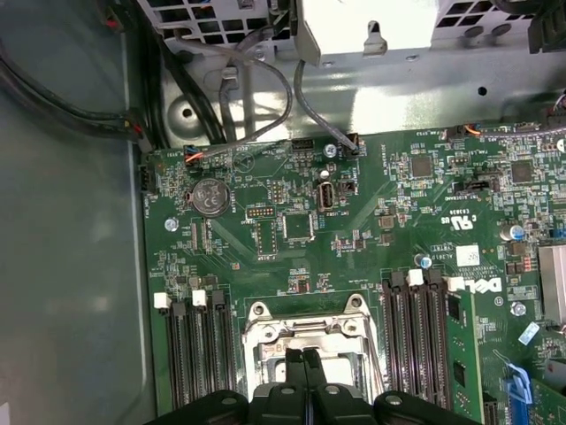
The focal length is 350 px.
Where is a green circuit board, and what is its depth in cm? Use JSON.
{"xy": [309, 229], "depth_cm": 20.2}
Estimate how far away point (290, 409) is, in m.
0.095
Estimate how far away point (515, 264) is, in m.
0.199
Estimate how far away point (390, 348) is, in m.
0.197
